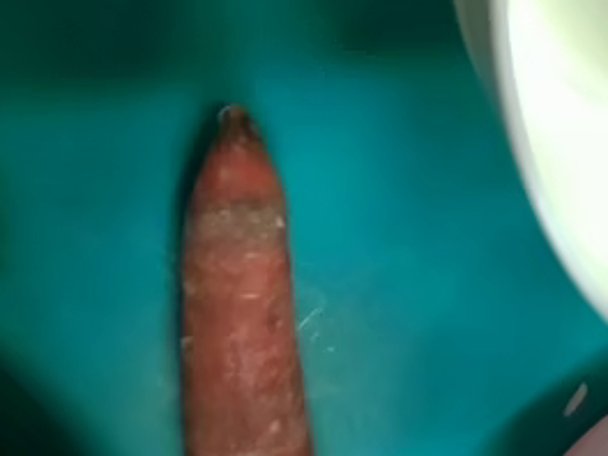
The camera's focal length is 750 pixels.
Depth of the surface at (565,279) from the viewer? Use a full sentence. From where the picture was taken, the surface at (565,279) is about 0.133 metres away.
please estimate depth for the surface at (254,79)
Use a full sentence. Relative to the camera, the surface at (254,79) sits at a depth of 0.110 metres.
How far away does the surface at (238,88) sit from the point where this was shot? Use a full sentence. Relative to the camera, the surface at (238,88) sits at a depth of 0.110 metres.
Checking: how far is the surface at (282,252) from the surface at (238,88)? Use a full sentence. The surface at (282,252) and the surface at (238,88) sit about 0.025 metres from each other.
